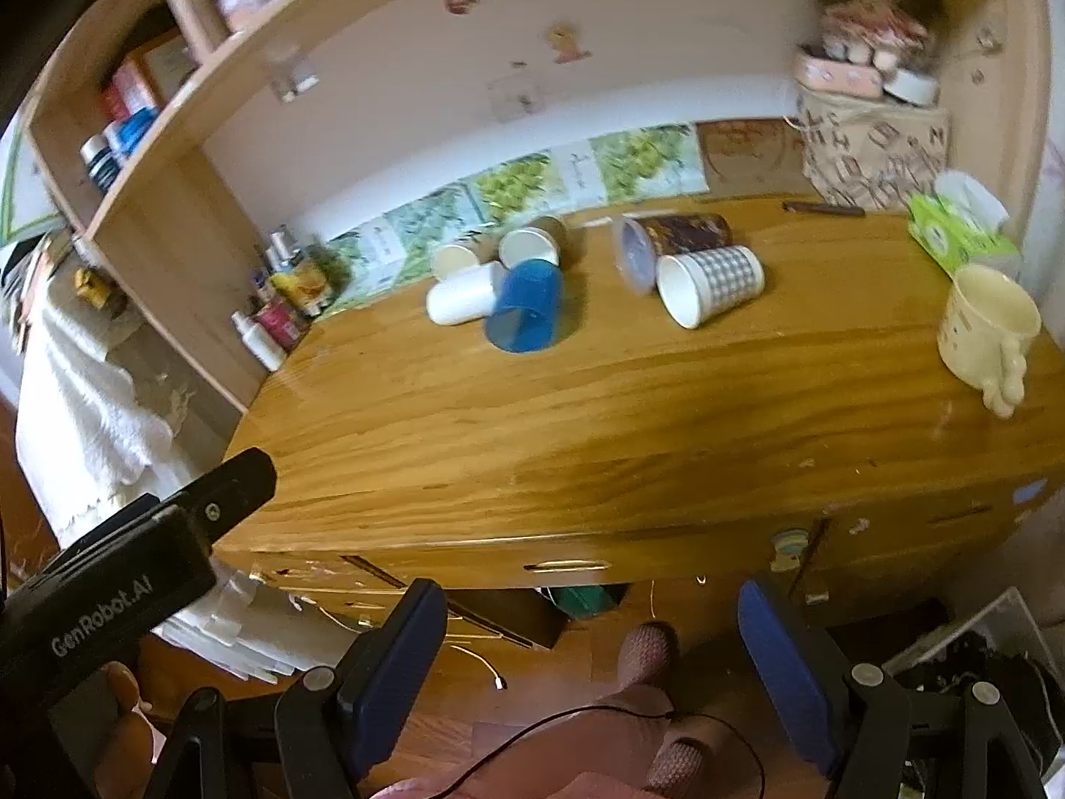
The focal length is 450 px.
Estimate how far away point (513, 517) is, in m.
0.364
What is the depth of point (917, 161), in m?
0.381
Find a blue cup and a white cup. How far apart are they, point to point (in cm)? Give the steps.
Blue cup: pixel (524, 319), depth: about 44.1 cm
White cup: pixel (699, 286), depth: about 37.4 cm
Gap in the image plane: about 16.5 cm
Depth gap = 44.1 - 37.4 = 6.7 cm
Straight-line distance = sqrt(gap in the image plane^2 + depth gap^2) = sqrt(16.5^2 + 6.7^2) = 17.8 cm
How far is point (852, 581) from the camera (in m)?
0.525
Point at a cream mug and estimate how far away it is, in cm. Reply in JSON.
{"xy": [977, 355], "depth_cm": 27.4}
